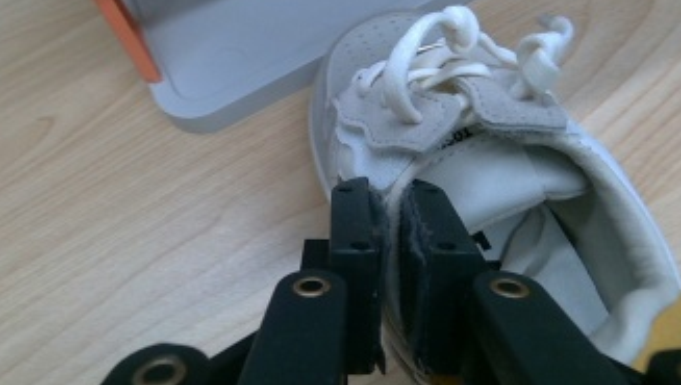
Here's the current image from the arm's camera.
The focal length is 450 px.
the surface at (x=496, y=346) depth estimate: 63 mm.
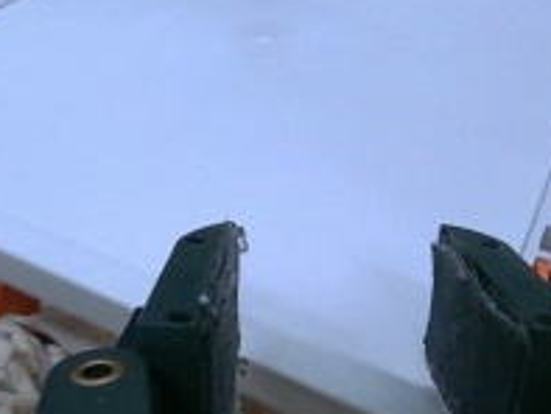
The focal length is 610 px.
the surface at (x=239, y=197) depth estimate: 161 mm.
